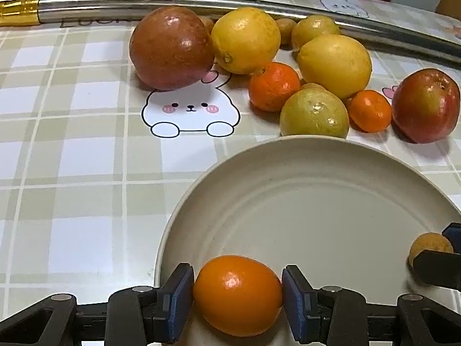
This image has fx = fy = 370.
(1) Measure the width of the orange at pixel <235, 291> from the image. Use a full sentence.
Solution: The true width of the orange at pixel <235, 291> is 1.4 in.
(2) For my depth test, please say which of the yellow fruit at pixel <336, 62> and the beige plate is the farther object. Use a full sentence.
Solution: Between the yellow fruit at pixel <336, 62> and the beige plate, the one lying at greater depth is the yellow fruit.
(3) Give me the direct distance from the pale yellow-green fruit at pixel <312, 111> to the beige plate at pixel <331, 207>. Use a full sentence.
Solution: The pale yellow-green fruit at pixel <312, 111> and the beige plate at pixel <331, 207> are 2.5 in apart.
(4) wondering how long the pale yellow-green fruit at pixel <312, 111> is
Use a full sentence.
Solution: The overall length of the pale yellow-green fruit at pixel <312, 111> works out to 1.8 in.
